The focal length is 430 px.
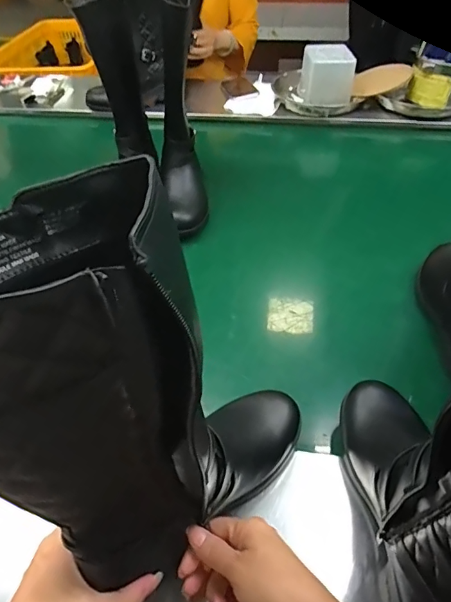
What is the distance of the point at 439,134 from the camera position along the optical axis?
1073 mm

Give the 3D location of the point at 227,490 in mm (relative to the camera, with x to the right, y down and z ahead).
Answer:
(1, 161, 368)

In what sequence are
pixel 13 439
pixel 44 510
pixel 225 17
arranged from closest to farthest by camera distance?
pixel 13 439 < pixel 44 510 < pixel 225 17

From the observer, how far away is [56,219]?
0.231 m

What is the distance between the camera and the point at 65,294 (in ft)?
0.528

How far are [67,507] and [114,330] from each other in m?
0.143

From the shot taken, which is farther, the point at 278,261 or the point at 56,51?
the point at 56,51

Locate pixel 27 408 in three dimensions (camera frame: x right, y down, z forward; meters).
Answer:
(-0.084, 0.045, 0.184)

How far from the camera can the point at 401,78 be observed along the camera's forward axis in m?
1.015

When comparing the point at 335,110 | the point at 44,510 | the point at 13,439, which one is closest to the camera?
the point at 13,439

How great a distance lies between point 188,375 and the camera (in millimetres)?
233

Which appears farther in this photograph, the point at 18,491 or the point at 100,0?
the point at 100,0

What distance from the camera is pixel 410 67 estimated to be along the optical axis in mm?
1013

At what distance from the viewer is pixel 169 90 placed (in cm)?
70.5

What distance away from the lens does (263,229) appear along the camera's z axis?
797 mm

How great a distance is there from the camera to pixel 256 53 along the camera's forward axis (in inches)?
87.48

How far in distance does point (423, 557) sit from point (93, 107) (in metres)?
1.196

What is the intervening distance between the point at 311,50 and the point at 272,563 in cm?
106.8

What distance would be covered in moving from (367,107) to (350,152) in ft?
0.361

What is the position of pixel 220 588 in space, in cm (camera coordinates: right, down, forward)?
(-0.4, 23.4, 35.1)

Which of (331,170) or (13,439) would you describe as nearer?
(13,439)

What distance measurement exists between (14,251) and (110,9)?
0.603m

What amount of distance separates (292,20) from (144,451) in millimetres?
2521
